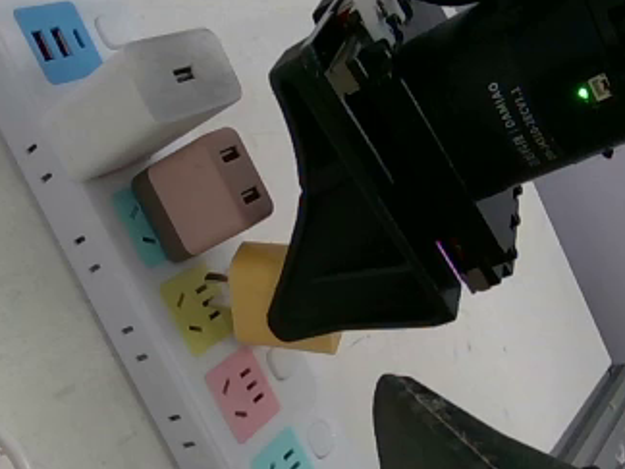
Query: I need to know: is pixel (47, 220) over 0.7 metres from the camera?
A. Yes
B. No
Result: B.
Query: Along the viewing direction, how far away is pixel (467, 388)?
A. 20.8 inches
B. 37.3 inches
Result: A.
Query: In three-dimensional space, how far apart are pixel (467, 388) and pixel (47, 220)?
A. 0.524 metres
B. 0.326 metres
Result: B.
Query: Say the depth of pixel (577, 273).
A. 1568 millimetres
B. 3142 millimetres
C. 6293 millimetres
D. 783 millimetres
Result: D.
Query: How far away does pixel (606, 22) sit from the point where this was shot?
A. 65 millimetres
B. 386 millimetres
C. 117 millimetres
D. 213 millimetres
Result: D.
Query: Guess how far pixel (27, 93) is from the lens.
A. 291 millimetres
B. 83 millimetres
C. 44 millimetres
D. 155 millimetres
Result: A.
